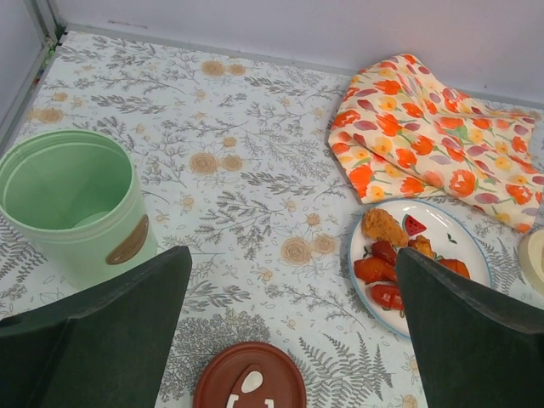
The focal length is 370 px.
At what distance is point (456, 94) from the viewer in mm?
670

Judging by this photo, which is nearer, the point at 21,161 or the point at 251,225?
the point at 21,161

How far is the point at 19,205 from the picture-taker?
34.0 centimetres

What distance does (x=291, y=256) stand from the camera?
1.552 ft

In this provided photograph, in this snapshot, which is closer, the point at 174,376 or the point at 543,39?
the point at 174,376

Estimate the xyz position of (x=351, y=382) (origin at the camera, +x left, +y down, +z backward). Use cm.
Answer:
(-9.0, 20.2, -40.3)

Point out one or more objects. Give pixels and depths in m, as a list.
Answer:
- mint-green pot [73,200]: 0.412 m

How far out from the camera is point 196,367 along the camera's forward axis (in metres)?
0.392

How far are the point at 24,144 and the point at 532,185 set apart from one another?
65.0 centimetres

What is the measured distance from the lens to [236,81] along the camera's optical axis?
625 millimetres

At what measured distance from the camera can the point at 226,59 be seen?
25.55 inches

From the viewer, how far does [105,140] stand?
1.128 ft

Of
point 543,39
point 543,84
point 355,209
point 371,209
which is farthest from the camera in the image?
point 543,84

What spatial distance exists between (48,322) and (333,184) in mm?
489

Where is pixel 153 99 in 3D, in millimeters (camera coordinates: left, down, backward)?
(181, -161, -576)

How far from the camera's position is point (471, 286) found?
0.096m

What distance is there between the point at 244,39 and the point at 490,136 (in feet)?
1.549

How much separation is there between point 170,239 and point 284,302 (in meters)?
0.160
